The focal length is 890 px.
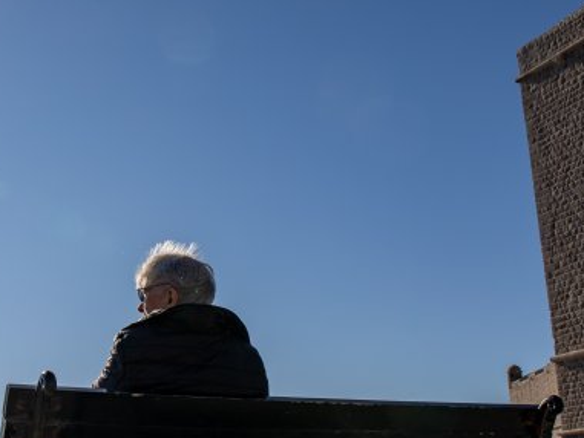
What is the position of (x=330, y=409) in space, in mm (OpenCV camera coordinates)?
(113, 575, 2679)

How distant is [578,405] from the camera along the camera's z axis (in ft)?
48.6

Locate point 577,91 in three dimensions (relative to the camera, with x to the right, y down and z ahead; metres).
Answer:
(4.55, -2.03, 15.45)

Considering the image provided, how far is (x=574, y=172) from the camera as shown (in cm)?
1531

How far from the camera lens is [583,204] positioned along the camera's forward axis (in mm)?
15081

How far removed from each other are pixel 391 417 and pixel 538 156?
13785 mm

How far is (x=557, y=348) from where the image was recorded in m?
15.3

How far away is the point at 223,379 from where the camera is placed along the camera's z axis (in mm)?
2740

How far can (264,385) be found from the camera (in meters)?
2.85

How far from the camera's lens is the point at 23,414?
2217 mm

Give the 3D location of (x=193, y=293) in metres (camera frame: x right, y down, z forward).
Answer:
(-0.35, 0.26, 3.10)

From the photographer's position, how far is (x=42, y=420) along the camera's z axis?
2.24 meters

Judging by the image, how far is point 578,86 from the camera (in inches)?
608
